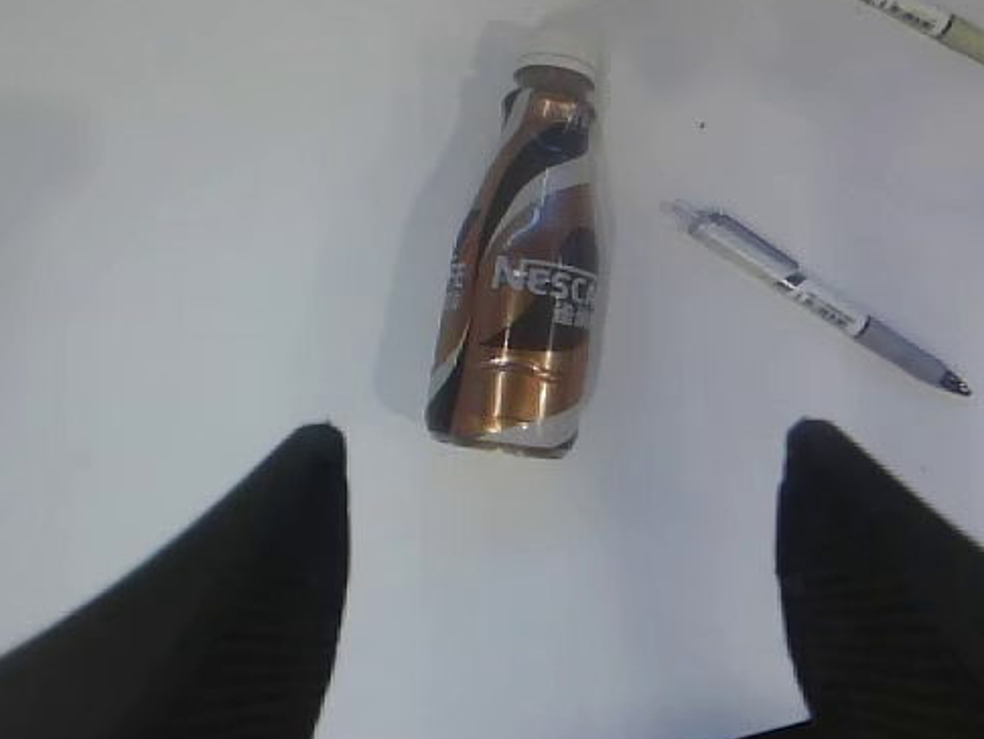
Input: Quick check: fingertips to the brown Nescafe coffee bottle at (522,271), along the approach axis, how far (metres)?
Output: The brown Nescafe coffee bottle at (522,271) is 0.228 m ahead.
Input: L/R offset to the brown Nescafe coffee bottle at (522,271) from the tips (metres)?
Output: Maybe 0.013 m to the left.
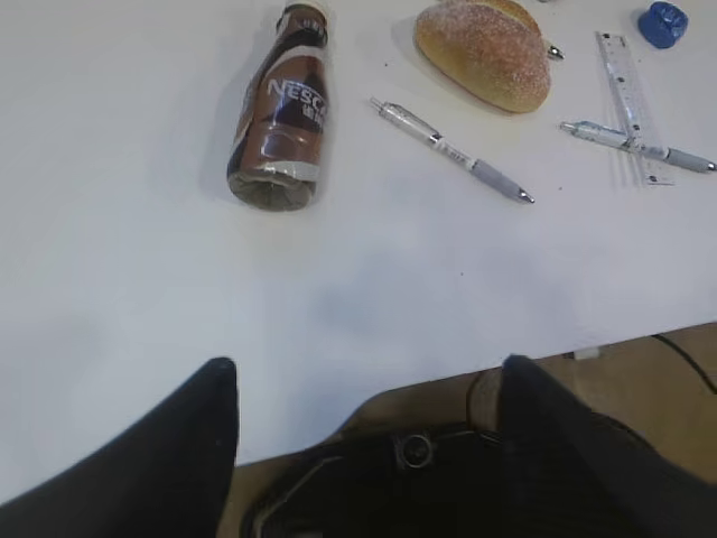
Input: Quick check: fingertips to the coffee at (281,113), along the approach axis, how far (metres)?
Output: The coffee at (281,113) is 0.250 m ahead.
Input: L/R offset to the coffee at (281,113) from the tips (metres)?
Output: Maybe 0.053 m to the left.
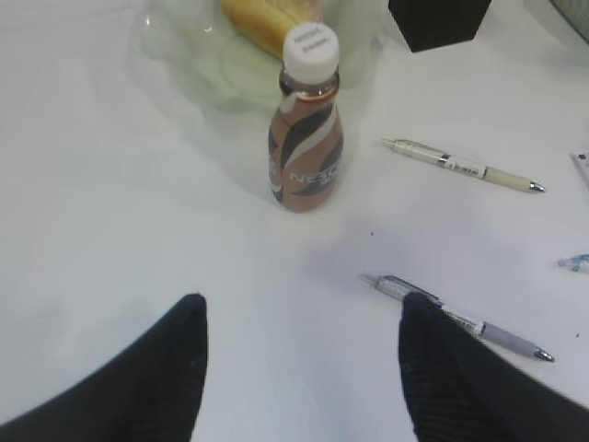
Input: Quick check: fingertips to the bread at (262,20), along the approach axis, how far (metres)?
Output: The bread at (262,20) is 0.355 m ahead.
Input: L/R offset to the bread at (262,20) from the tips (metres)?
Output: Maybe 0.035 m to the left.
